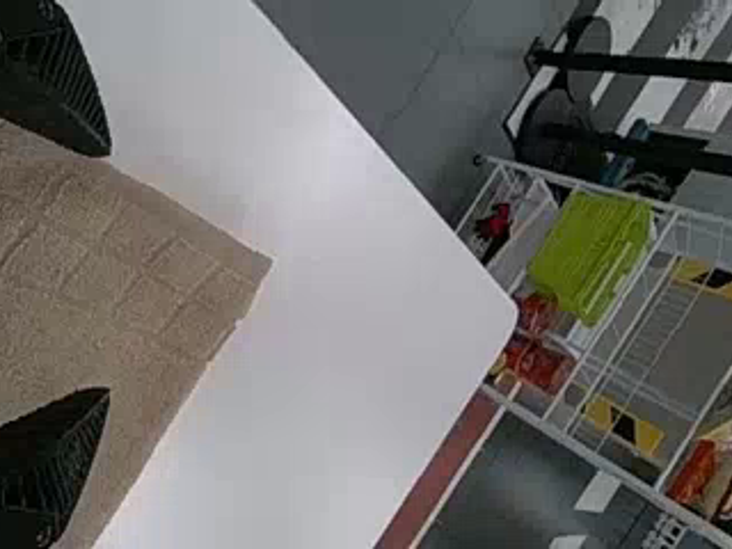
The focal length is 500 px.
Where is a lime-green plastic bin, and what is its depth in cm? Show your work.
Location: (595, 241)
Edges: (559, 306), (620, 199)
Size in the image = sqrt((620 - 559)^2 + (306 - 199)^2) = 123 px
True size ≈ 34.7 cm
Distance = focal length * true size / size in the image = 500 * 34.7 / 123 = 141.1 cm
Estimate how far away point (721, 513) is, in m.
1.07
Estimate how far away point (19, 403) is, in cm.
23.8
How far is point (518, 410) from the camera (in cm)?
137.9
